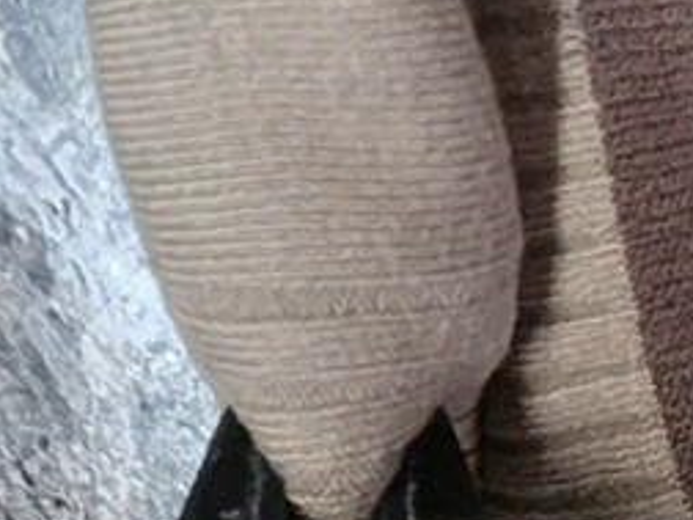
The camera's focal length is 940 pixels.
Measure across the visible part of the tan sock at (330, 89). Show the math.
Physical size ~ 3.0 cm
Edges: (116, 158), (478, 42)
Apparent size = sqrt((478 - 116)**2 + (158 - 42)**2) = 380 px
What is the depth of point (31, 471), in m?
0.114
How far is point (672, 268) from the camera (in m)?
0.079
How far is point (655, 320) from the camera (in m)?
0.079
